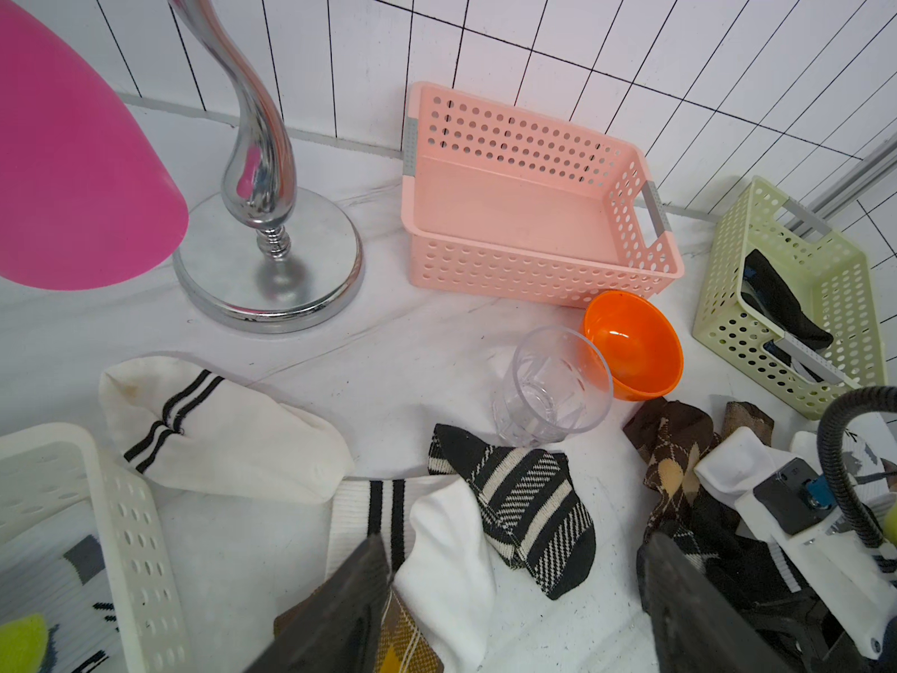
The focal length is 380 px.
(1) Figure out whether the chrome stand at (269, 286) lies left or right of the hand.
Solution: left
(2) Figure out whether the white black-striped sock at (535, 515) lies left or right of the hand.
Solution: right
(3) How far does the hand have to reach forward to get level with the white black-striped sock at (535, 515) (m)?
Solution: 0.143
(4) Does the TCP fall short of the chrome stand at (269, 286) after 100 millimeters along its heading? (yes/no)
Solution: yes
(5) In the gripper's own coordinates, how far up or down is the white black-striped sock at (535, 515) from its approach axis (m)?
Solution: down: 0.162
